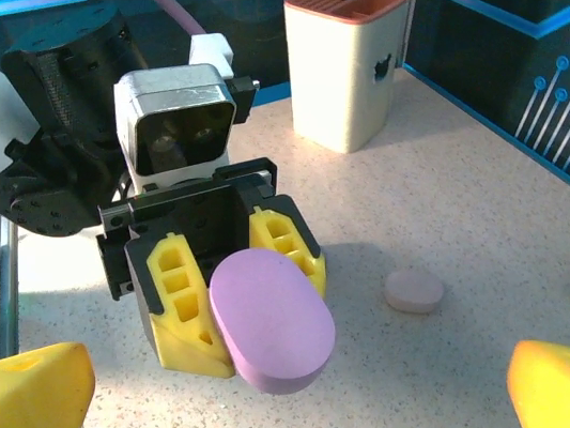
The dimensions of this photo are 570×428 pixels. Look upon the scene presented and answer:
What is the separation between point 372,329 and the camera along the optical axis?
0.431 m

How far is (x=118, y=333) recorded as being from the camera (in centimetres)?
44.0

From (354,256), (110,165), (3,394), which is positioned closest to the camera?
(3,394)

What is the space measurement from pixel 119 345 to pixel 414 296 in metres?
0.306

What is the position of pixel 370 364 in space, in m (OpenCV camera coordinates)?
(0.083, 0.146, 0.406)

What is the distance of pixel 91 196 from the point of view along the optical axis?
0.940 ft

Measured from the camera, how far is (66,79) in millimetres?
224

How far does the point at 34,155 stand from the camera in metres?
0.264

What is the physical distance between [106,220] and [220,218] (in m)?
0.056

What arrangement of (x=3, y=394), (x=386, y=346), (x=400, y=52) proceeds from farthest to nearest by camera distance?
(x=400, y=52) > (x=386, y=346) > (x=3, y=394)

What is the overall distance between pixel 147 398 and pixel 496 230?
440mm

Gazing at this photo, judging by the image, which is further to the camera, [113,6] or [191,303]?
[113,6]

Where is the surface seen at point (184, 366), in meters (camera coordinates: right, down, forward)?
(-0.041, 0.062, 0.171)

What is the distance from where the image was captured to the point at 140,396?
0.394 meters

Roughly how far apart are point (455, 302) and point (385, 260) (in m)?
0.088

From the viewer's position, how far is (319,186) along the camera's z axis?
58.6cm

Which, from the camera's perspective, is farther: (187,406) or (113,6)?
(187,406)

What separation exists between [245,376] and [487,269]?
1.332 ft

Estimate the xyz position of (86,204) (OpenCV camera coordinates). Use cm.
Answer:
(-13.5, -0.6, 28.5)

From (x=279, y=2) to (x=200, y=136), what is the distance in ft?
2.054

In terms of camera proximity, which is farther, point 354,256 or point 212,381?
point 354,256

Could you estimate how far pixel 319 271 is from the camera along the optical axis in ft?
0.643

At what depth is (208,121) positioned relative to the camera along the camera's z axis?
6.76 inches
